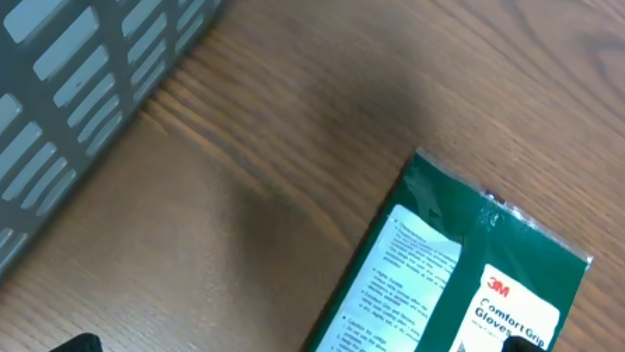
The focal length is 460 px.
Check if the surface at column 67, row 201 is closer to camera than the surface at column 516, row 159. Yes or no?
Yes.

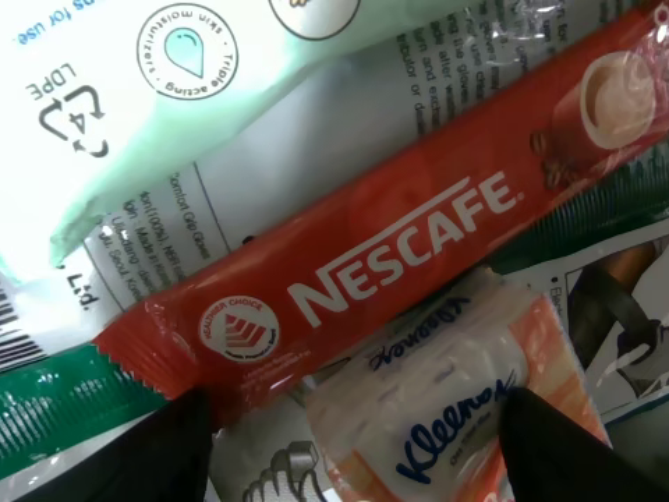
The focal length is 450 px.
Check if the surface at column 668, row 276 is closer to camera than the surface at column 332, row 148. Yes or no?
No.

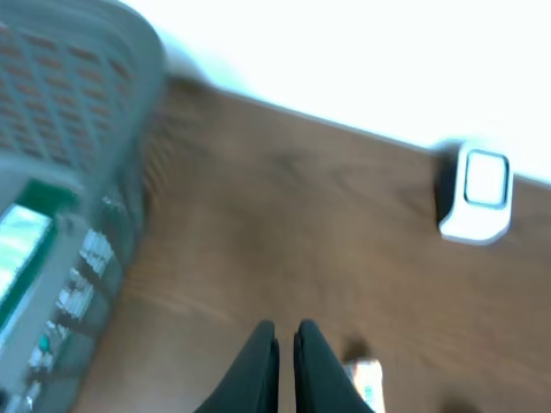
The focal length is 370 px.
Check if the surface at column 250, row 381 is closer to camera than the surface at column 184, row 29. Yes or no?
Yes.

